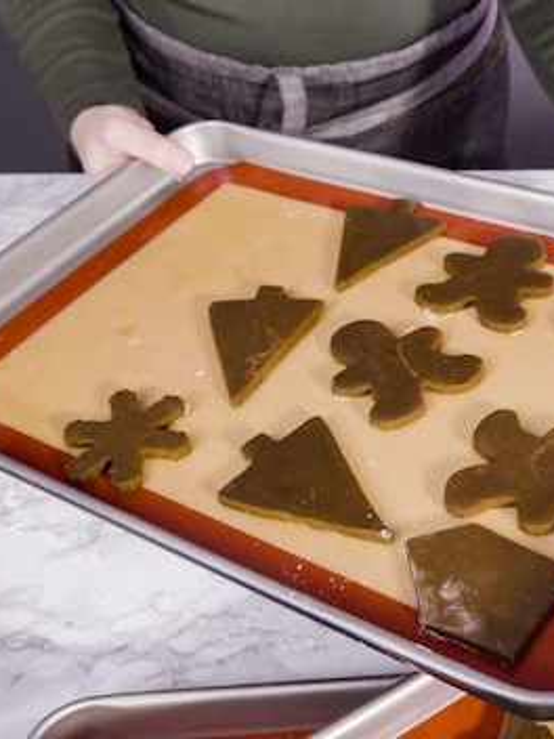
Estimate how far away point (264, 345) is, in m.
0.806
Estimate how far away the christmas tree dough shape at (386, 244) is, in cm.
88.7
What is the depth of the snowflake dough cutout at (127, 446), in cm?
72.2
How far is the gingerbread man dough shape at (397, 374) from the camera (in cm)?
76.3
